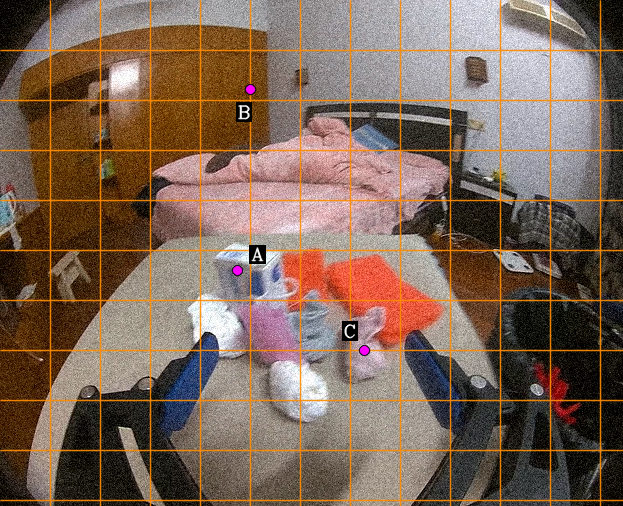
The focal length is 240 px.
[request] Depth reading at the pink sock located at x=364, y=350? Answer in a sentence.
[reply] Along the camera's viewing axis, the pink sock located at x=364, y=350 is 209 mm out.
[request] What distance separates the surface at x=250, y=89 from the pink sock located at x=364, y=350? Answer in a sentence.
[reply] A string stretched from the surface at x=250, y=89 to the pink sock located at x=364, y=350 would measure 3725 mm.
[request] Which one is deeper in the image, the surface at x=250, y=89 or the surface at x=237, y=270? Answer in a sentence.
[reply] Between the surface at x=237, y=270 and the surface at x=250, y=89, the more distant from the lens is the surface at x=250, y=89.
